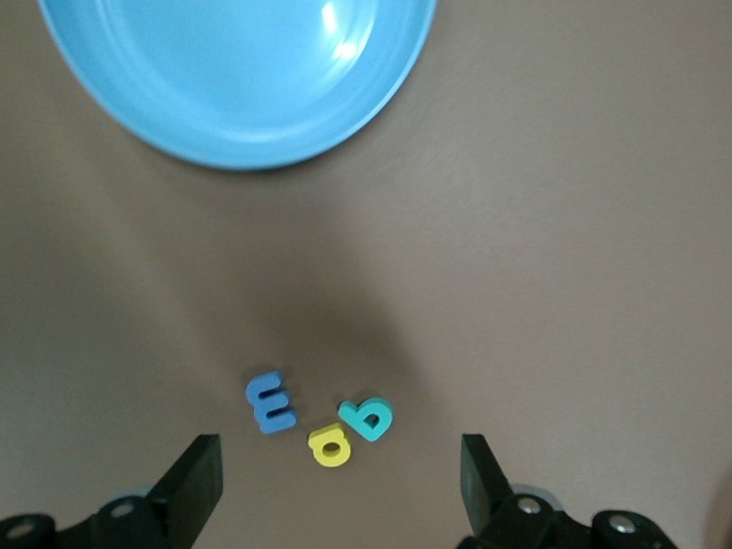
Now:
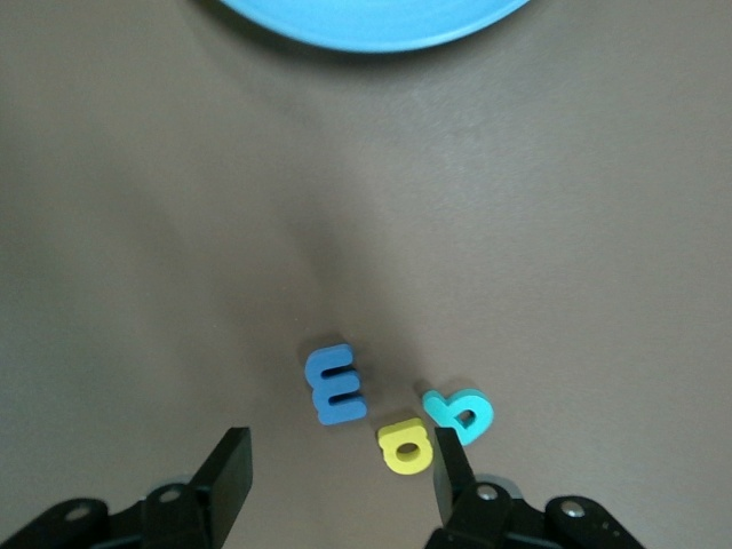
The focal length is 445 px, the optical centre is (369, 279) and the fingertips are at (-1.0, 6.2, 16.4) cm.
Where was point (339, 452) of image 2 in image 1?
[279, 454]
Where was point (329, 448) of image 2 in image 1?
[269, 452]
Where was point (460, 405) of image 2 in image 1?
[366, 411]
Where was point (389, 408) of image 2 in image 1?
[314, 417]
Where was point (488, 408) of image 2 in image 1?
[389, 412]
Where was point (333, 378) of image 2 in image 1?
[268, 397]
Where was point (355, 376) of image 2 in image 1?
[284, 395]
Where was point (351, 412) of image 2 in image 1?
[284, 422]
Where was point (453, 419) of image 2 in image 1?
[362, 422]
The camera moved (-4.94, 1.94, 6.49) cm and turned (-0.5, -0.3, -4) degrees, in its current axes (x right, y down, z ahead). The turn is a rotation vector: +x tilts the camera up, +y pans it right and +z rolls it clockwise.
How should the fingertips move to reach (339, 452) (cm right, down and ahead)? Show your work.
Same point in image 1: (279, 454)
Lens distortion: small
Corrected for the turn = (279, 454) rotated by (0.5, 0.3, 4) degrees = (270, 443)
Parallax in x = 270 − 339 = -69 px
Pixels from centre = 270 − 369 = -99 px
Depth = (focal length × move right − pixels from centre × move ahead) ÷ parallax = (445 × (-4.94) − (-99) × 6.49) ÷ (-69) = (-2198.3 − (-642.51)) ÷ (-69) = -1555.79 ÷ (-69) = 22.5 cm
Right of the camera = (x − centre x) × depth ÷ focal length = (339 − 369) × 22.5 ÷ 445 = -1.5 cm
Down from the camera = (y − centre y) × depth ÷ focal length = (452 − 279) × 22.5 ÷ 445 = 8.7 cm
From the fingertips = (right, down, depth) − fingertips = (-1.5, 8.7, 22.5) − (-1.0, 6.2, 16.4) = (-0.5, 2.5, 6.1) cm
Would closing now pinch that exact spot? no
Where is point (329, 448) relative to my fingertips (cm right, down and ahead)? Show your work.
Same point in image 1: (269, 452)
Lens distortion: small
Corrected for the turn = (269, 452) rotated by (0.5, 0.3, 4) degrees = (260, 440)
Parallax in x = 260 − 329 = -69 px
Pixels from centre = 260 − 369 = -109 px
Depth = (focal length × move right − pixels from centre × move ahead) ÷ parallax = (445 × (-4.94) − (-109) × 6.49) ÷ (-69) = (-2198.3 − (-707.41)) ÷ (-69) = -1490.89 ÷ (-69) = 21.6 cm
Right of the camera = (x − centre x) × depth ÷ focal length = (329 − 369) × 21.6 ÷ 445 = -1.9 cm
Down from the camera = (y − centre y) × depth ÷ focal length = (448 − 279) × 21.6 ÷ 445 = 8.2 cm
From the fingertips = (right, down, depth) − fingertips = (-1.9, 8.2, 21.6) − (-1.0, 6.2, 16.4) = (-0.9, 2.0, 5.2) cm
Would closing now pinch that exact spot? no
